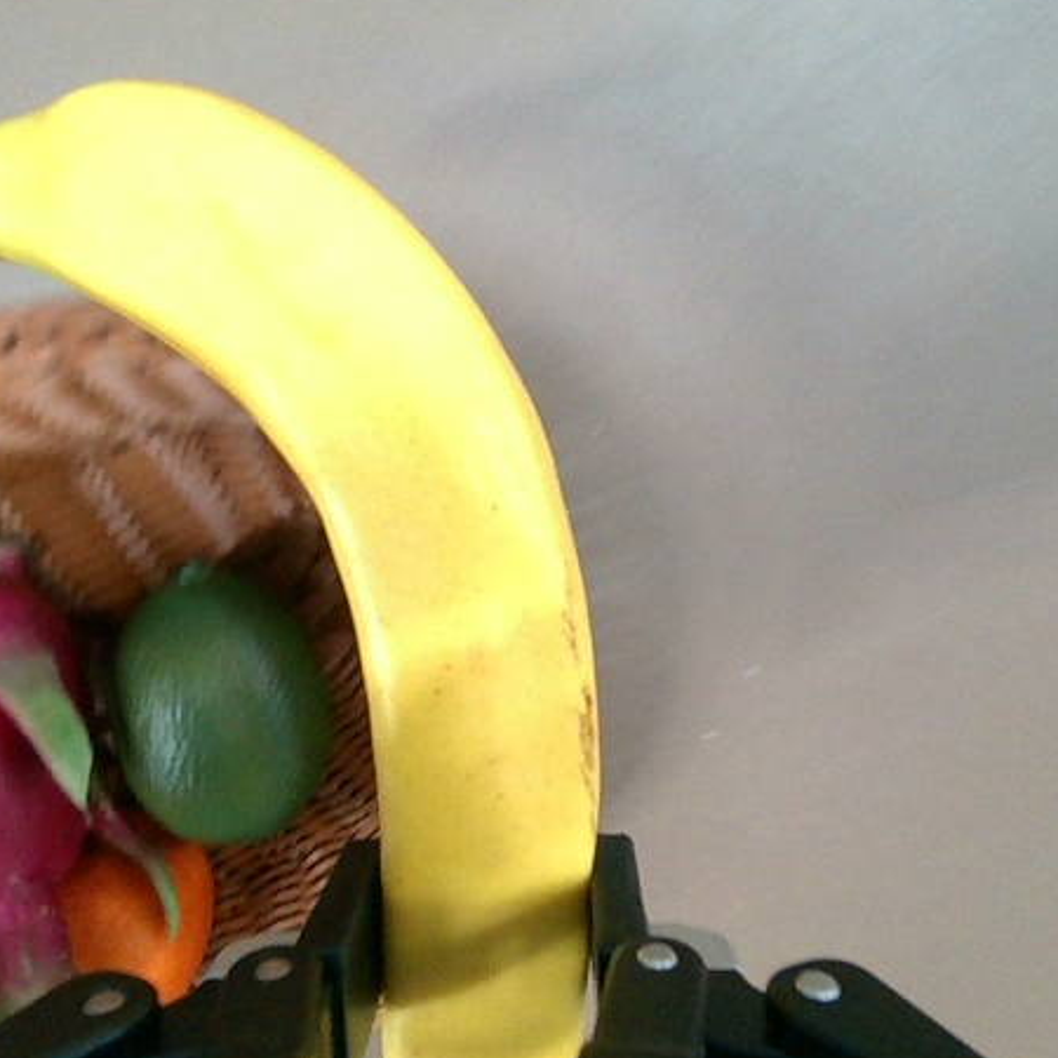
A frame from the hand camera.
If the banana were knocked straight sideways toward the farther of the photo's left and right edges, which edge would it head for, left or right? right
If the image were flipped top to bottom before planning, on which side, left or right, would the banana appear? left
With equal real widths, which would appear wider in the image: the banana or the green fruit @ (219, 687)? the banana
Suppose the wrist-camera picture is spun 180 degrees. Of the green fruit @ (219, 687) or the banana, which ends up closer to the image's top? the green fruit
Of the green fruit @ (219, 687) and the banana, is the banana the one that isn't nearer the camera? no
